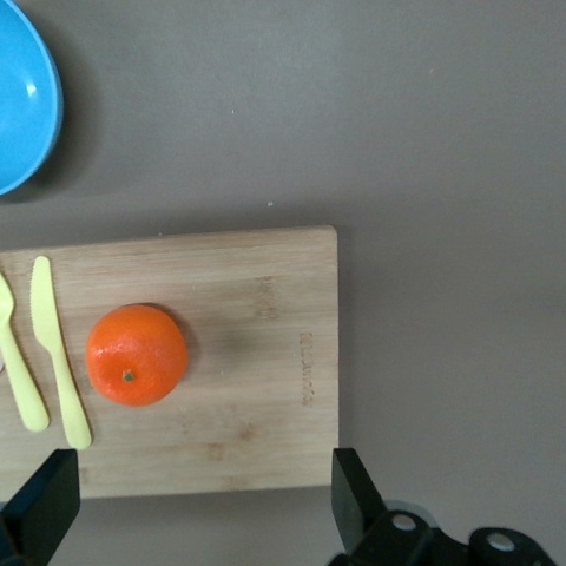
**Question:** If the camera turned away from the orange at 137,354 by mistake, from which edge of the view would the orange at 137,354 leave, left or right?
A) left B) right
**Answer:** A

**Question:** Which direction, left or right, do you sweep the orange at 137,354 to get it closer to the gripper, as the camera sees it?
A) right B) left
**Answer:** A

